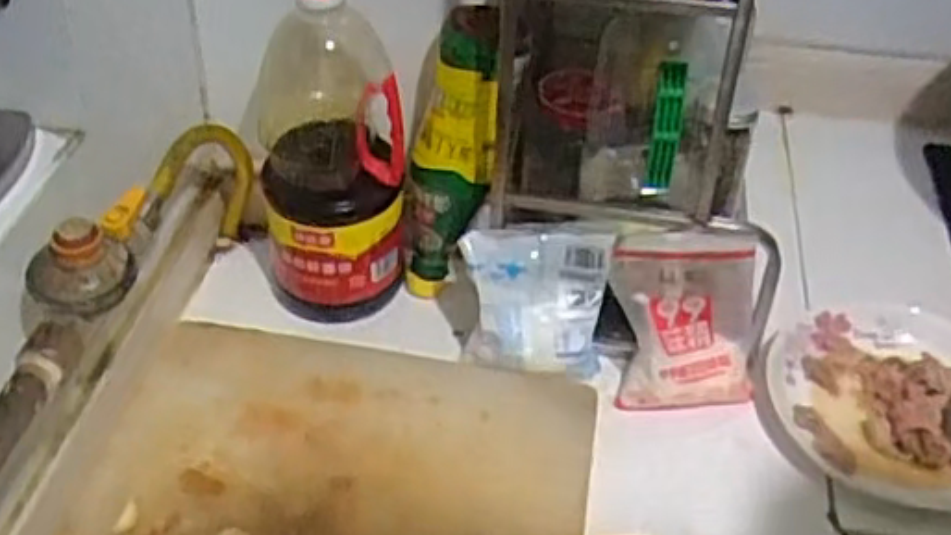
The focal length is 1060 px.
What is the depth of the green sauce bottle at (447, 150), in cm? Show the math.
Edge pixels: (472, 3), (431, 297)
Real size ≈ 24.1 cm
Size in pixels = √((472 - 431)² + (297 - 3)²) = 297 px
Depth = focal length · real size / size in pixels = 1060 · 24.1 / 297 = 86.0 cm
